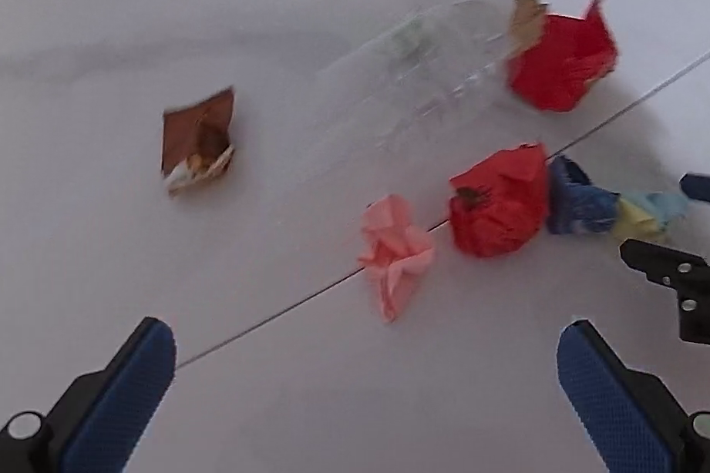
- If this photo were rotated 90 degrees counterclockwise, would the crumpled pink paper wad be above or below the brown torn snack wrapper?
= above
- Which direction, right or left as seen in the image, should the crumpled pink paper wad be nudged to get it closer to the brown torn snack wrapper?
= left
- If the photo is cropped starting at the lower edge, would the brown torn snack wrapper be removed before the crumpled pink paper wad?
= no
